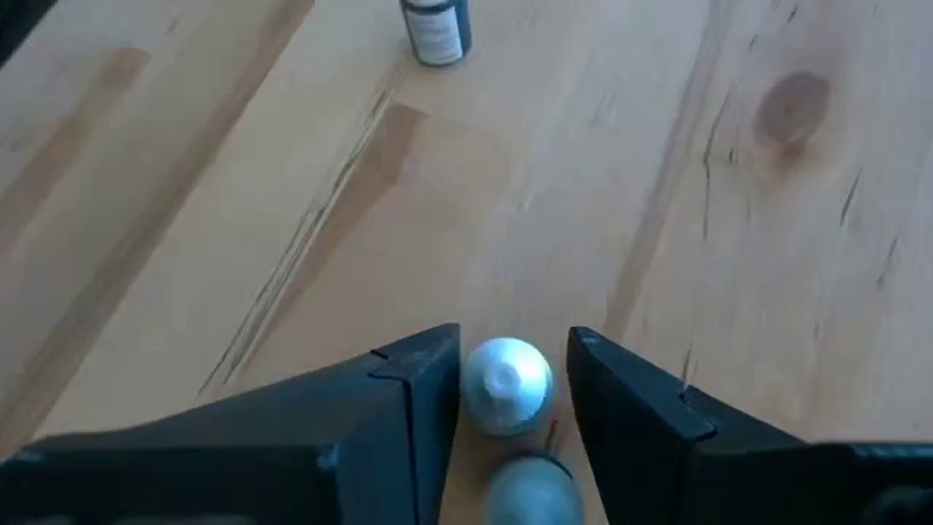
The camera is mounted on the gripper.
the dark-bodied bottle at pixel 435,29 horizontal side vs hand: left
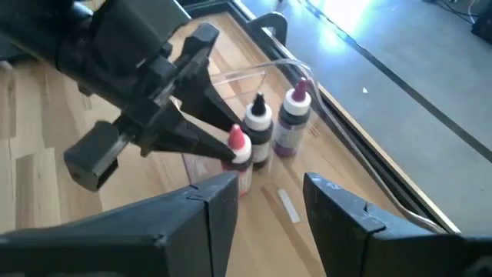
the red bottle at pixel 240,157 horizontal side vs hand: left
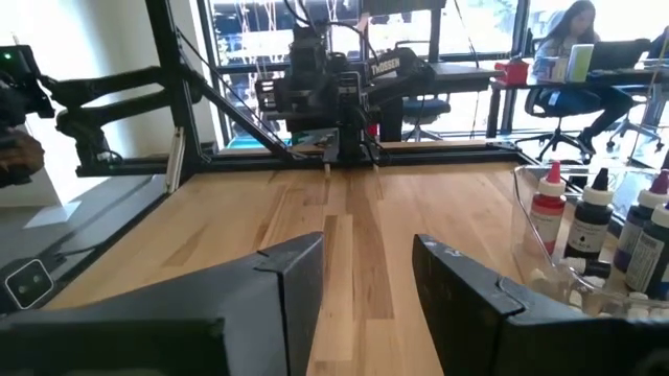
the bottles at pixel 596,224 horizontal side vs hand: right
